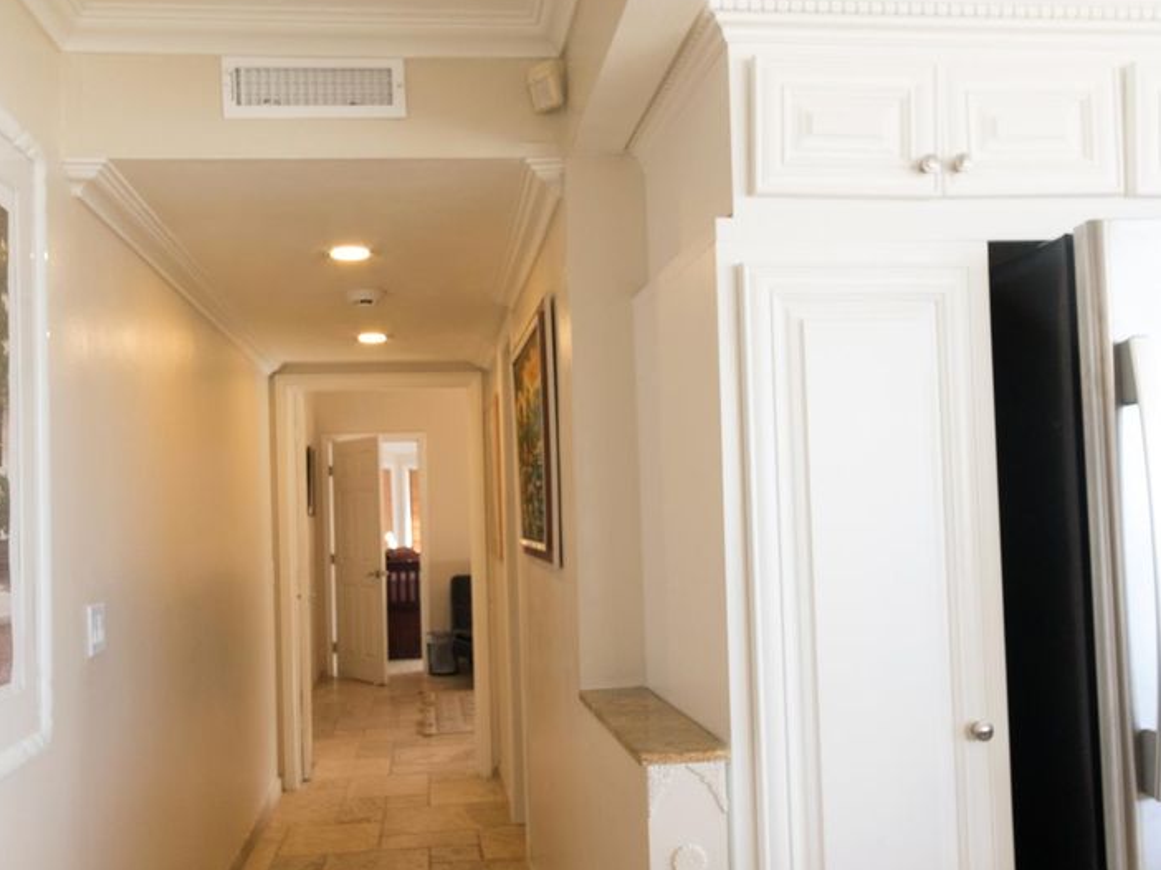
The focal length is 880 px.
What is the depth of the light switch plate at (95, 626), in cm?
203.5
